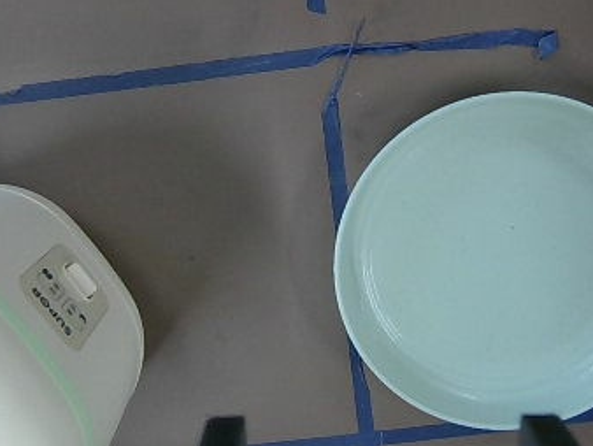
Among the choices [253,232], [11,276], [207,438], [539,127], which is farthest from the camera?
[253,232]

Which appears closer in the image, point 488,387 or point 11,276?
point 11,276

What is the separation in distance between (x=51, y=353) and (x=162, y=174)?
0.153 metres

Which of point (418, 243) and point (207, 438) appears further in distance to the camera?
point (418, 243)

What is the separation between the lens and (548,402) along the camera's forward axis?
49.7 centimetres

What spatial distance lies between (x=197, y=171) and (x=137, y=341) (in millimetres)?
103

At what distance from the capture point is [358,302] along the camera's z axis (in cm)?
48.3

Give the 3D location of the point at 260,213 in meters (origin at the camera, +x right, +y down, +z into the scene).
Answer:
(-0.021, -0.006, 0.489)

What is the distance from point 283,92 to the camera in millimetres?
469

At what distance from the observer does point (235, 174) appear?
48.3cm

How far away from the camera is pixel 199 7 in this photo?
1.502 feet

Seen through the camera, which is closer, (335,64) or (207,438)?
(207,438)

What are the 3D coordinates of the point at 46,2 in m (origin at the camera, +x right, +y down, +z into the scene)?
(-0.142, -0.126, 0.460)

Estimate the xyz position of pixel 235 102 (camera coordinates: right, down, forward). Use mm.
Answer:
(-35, -70, 472)

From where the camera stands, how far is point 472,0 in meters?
0.451

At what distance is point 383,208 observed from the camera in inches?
18.52

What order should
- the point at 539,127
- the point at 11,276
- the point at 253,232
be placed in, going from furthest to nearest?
the point at 253,232, the point at 539,127, the point at 11,276

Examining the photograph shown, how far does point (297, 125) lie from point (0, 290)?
19.4 cm

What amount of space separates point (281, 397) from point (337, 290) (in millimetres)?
90

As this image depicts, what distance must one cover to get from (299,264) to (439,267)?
3.33 inches

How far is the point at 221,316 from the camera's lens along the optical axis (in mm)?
507

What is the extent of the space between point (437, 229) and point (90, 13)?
9.33 inches

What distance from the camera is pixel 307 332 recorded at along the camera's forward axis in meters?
0.509
